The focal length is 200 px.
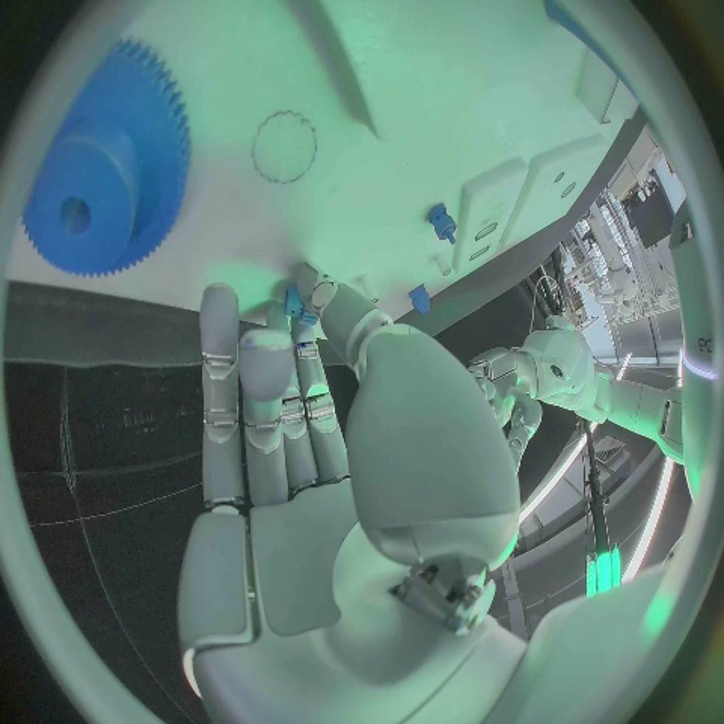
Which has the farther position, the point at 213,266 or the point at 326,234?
the point at 326,234

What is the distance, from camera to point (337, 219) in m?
0.096

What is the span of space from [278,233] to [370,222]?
5.3cm

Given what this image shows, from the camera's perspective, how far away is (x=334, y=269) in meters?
0.133

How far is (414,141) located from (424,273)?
140mm

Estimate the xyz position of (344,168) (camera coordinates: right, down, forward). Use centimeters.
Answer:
(-0.4, -6.6, 7.1)

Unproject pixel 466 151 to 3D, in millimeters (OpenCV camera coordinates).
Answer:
(61, -91, 77)

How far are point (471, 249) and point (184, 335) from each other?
25.1 centimetres

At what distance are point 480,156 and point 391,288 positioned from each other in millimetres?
130

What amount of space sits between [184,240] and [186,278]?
21 mm

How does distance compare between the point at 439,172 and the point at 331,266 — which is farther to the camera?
the point at 331,266

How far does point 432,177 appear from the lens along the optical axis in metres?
0.090

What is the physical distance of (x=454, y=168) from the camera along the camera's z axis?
87mm

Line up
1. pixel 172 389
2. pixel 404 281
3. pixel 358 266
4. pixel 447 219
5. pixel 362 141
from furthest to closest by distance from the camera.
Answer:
1. pixel 172 389
2. pixel 404 281
3. pixel 358 266
4. pixel 447 219
5. pixel 362 141

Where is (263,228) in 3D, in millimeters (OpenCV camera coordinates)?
(-42, -49, 80)

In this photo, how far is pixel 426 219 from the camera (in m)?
0.122

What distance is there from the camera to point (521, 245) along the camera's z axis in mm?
227

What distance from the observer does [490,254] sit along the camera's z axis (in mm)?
199

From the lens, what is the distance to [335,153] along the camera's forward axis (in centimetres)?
6.4

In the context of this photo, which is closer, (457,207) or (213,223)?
(213,223)

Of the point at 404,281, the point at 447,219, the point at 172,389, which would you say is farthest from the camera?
the point at 172,389

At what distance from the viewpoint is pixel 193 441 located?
1.625 ft

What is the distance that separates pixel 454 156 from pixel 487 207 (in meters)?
0.058
